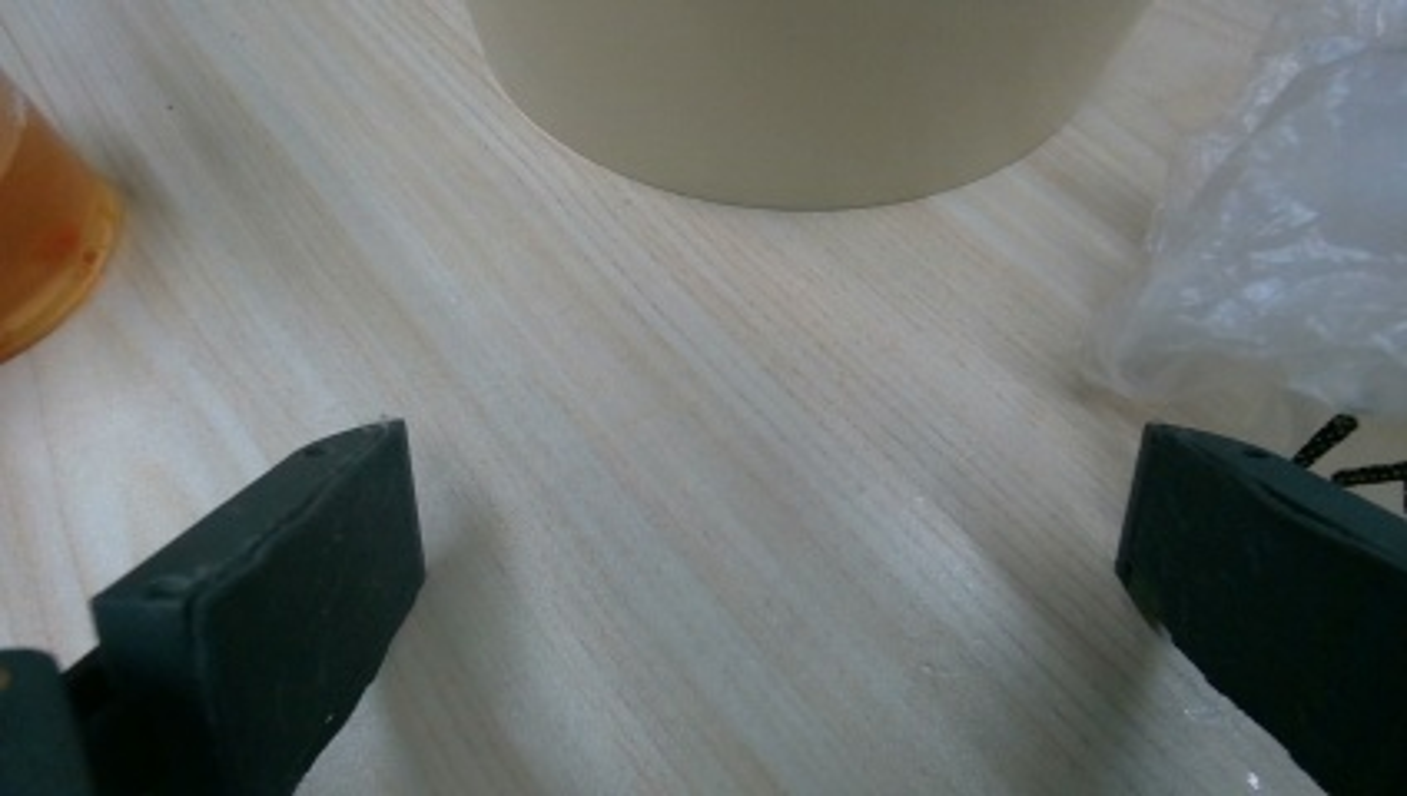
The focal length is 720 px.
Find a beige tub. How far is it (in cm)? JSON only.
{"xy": [774, 104], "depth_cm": 10.4}
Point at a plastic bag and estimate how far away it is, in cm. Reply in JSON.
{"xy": [1262, 310], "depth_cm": 6.9}
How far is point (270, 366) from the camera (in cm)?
11.2
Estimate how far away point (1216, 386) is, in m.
0.079
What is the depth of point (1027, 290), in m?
0.117
